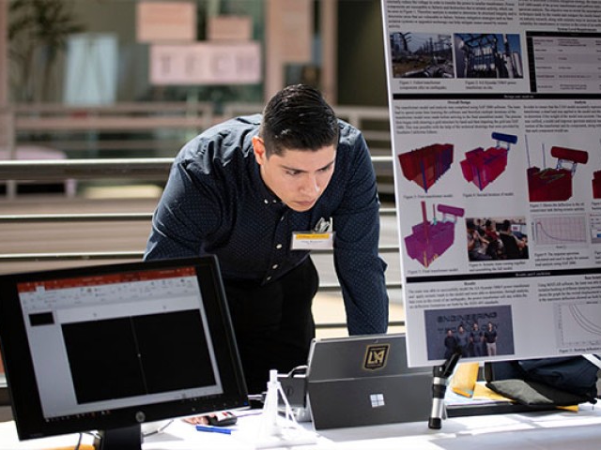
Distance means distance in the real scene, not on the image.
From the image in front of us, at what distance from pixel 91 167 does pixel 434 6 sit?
254 centimetres

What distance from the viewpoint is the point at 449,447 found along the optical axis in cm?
367

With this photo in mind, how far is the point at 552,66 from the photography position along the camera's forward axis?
14.1ft

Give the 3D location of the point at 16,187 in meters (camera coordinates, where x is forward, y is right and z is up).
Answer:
(15.28, -2.47, 0.32)

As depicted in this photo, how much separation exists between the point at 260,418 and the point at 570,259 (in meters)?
0.93

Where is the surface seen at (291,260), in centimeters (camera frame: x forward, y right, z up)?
(483, -2, -10)

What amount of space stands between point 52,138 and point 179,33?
6.02ft

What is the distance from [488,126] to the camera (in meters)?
4.18

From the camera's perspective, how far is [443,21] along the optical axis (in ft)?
13.7

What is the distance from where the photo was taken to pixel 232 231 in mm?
4566

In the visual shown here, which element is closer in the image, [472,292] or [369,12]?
[472,292]

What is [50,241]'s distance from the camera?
11701 mm

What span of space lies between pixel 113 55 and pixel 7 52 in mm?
1165

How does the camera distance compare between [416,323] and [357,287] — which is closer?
[416,323]

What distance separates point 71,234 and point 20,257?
17.8 feet

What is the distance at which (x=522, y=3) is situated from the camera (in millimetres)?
4322

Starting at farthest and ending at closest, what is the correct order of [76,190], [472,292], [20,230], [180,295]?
[76,190]
[20,230]
[472,292]
[180,295]

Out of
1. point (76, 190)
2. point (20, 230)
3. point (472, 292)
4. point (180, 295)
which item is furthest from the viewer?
point (76, 190)

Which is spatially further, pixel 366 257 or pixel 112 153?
pixel 112 153

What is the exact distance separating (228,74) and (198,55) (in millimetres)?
400

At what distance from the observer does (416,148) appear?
408 cm

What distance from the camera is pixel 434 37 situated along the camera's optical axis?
4165 mm

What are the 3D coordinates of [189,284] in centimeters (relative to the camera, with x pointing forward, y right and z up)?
(340, -22, -12)
